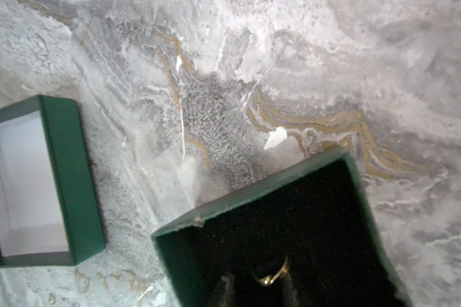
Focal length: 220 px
**Question:** How much up-down offset separates the green box at [27, 187] from the TCP's approach line in the tool frame? Answer in a sentence.
**Answer:** In the tool frame, the up-or-down offset from the tool line to the green box at [27, 187] is 0.7 cm up.

**Question:** With 8 cm more along my pointing direction, would I still be short of the green box at [27, 187]? Reply YES or NO.
**Answer:** NO

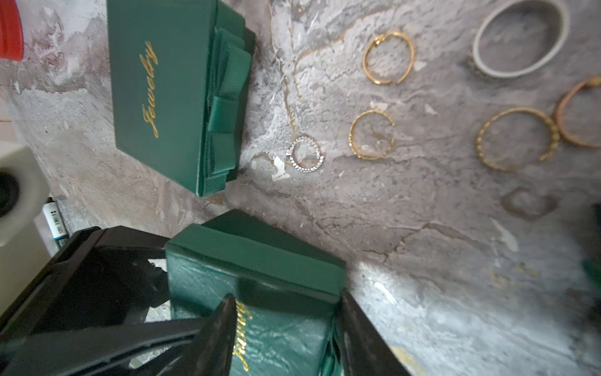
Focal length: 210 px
**Question:** How much up-down offset separates the larger green Jewelry box at [182, 44] from the TCP's approach line in the tool frame? Answer in a sentence.
**Answer:** In the tool frame, the up-or-down offset from the tool line to the larger green Jewelry box at [182, 44] is 9.9 cm up.

**Question:** With 7 cm more along my pointing direction, would I still be short of the larger green Jewelry box at [182, 44]? Reply YES or NO.
**Answer:** NO

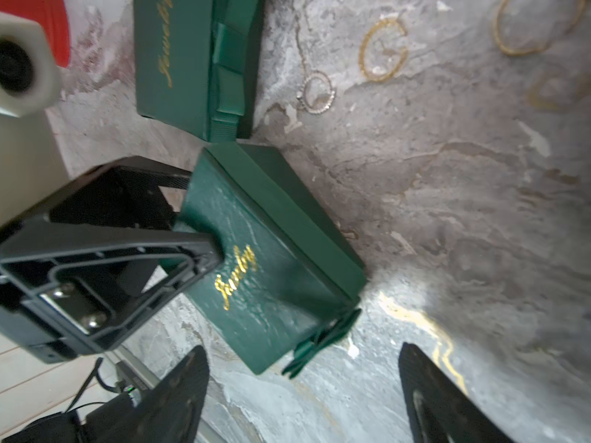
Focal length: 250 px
**Question:** How much up-down offset separates the larger green Jewelry box at [278, 299] from the TCP's approach line in the tool frame? Answer in a sentence.
**Answer:** In the tool frame, the up-or-down offset from the tool line to the larger green Jewelry box at [278, 299] is 0.7 cm up.

**Question:** With 4.4 cm more along my pointing direction, would I still be short of the marble at [482, 191]? Reply YES or NO.
**Answer:** NO

